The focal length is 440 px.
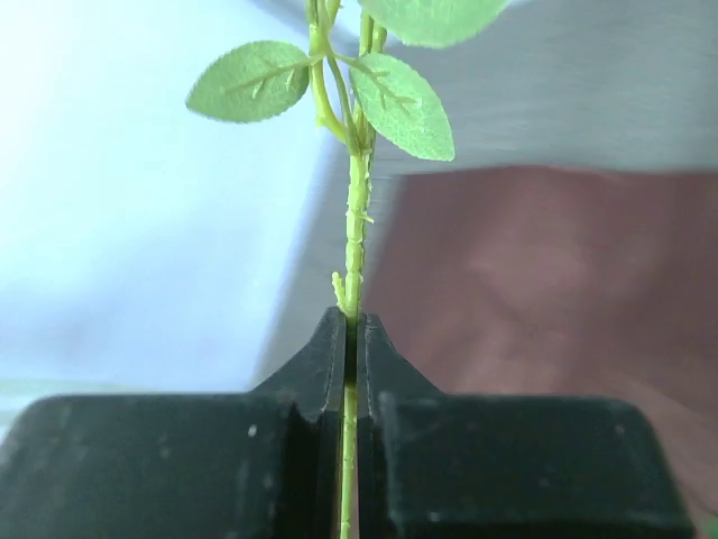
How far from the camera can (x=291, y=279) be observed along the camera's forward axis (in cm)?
63.7

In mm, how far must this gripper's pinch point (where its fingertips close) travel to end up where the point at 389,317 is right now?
292

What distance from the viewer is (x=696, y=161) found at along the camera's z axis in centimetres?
25.9

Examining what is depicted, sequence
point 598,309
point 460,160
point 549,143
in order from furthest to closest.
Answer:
1. point 460,160
2. point 549,143
3. point 598,309

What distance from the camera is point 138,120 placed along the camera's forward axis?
571 millimetres

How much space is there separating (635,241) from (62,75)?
0.621m

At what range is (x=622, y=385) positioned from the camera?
0.262 meters

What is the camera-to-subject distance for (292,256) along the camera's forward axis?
2.136ft

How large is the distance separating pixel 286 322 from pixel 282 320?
0.055 ft

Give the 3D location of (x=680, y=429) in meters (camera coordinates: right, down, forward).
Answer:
(0.173, 0.087, 0.235)

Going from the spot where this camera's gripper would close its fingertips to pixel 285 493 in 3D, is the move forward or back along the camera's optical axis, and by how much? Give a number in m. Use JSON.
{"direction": "back", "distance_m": 0.110}

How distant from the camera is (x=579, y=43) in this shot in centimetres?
34.4

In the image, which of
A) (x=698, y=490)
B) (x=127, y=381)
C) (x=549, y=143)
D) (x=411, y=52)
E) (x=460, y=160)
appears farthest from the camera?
(x=127, y=381)

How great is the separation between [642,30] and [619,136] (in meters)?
0.079

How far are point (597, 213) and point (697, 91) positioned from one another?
9.1 centimetres

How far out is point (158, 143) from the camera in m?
0.590

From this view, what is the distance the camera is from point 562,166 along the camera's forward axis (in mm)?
319

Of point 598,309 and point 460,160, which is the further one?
point 460,160

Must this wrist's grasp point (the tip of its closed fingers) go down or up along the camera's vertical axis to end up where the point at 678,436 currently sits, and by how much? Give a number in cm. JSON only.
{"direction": "down", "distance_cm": 7.2}

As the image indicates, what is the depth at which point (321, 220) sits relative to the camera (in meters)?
0.607

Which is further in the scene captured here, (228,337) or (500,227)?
(228,337)

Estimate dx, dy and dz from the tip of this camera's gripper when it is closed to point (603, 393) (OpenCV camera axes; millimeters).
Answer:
(152, 59, 119)

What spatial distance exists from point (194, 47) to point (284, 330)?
1.319 ft

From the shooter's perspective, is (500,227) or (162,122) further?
(162,122)

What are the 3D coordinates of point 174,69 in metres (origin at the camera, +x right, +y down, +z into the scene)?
(-0.248, -0.265, 0.579)

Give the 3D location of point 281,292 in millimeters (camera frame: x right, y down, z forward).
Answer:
(-118, 35, 653)

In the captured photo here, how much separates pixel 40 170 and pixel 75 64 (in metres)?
0.134
